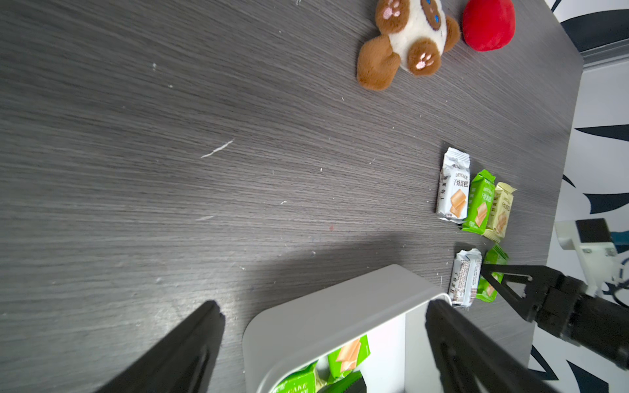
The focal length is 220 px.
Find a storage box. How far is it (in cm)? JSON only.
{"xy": [376, 305], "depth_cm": 18.1}
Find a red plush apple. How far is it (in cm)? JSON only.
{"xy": [488, 25], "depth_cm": 25.0}
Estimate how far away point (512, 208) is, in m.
0.39
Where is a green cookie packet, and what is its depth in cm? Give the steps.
Location: (481, 187)
Edges: (473, 232), (486, 170)
Size in the image = √((486 - 473)² + (232 - 170)²) = 63 px
Real size ≈ 8.3 cm
Distance from the camera = focal length × real size / size in the image = 220 × 8.3 / 63 = 29.0 cm
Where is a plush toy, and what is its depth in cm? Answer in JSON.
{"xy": [420, 33], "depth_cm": 18.8}
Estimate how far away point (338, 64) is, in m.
0.19
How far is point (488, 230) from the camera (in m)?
0.33
